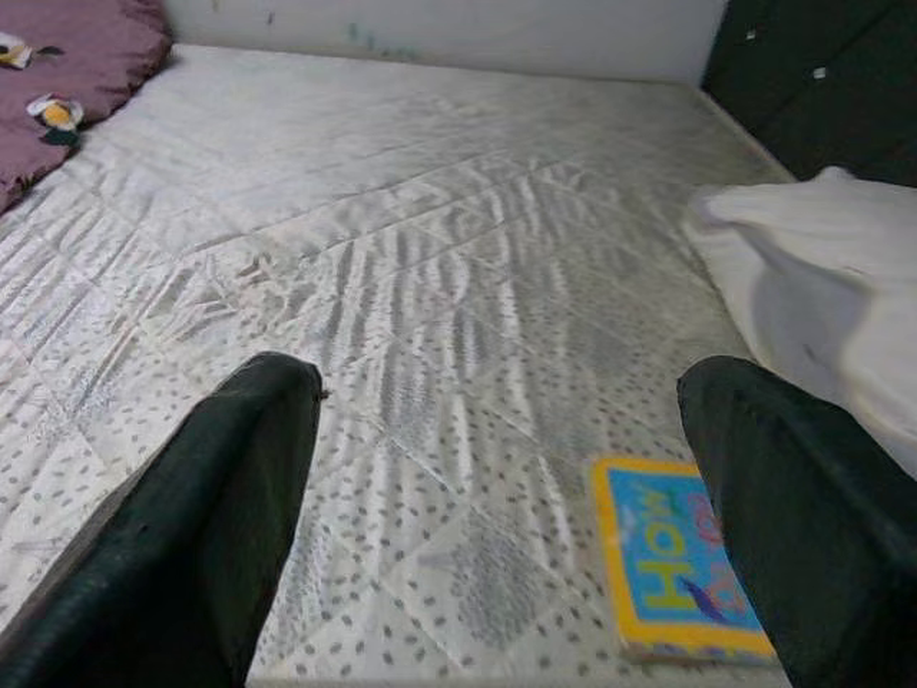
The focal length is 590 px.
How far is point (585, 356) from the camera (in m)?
0.657
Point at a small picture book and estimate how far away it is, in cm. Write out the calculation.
Position in the image: (674, 574)
Edge pixels: (615, 456), (701, 659)
Size in pixels = sqrt((701 - 615)**2 + (659 - 456)**2) = 220 px
Physical size ~ 17.5 cm
Distance from the camera = focal length * physical size / size in pixels = 590 * 17.5 / 220 = 46.9 cm
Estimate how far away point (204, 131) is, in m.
1.009
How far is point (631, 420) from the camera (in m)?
0.589
